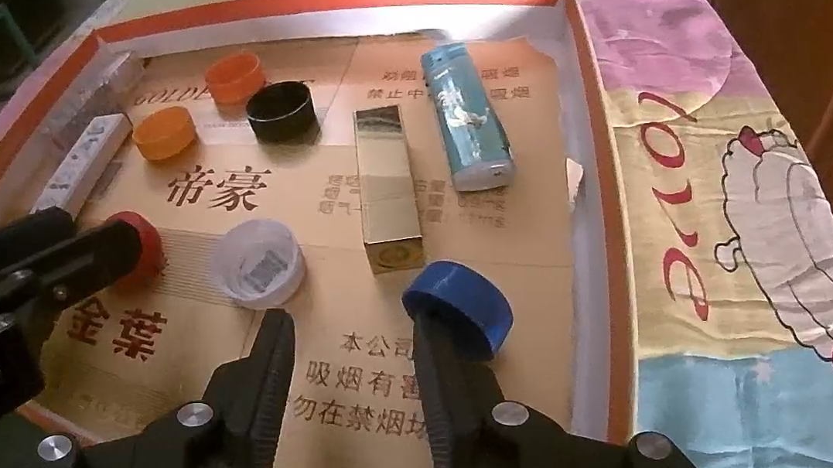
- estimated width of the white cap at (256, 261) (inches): 1.2
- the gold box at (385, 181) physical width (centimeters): 1.7
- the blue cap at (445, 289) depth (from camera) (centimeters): 11.6
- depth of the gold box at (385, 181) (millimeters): 154
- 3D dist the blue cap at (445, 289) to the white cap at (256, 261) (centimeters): 6.9
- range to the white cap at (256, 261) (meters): 0.157
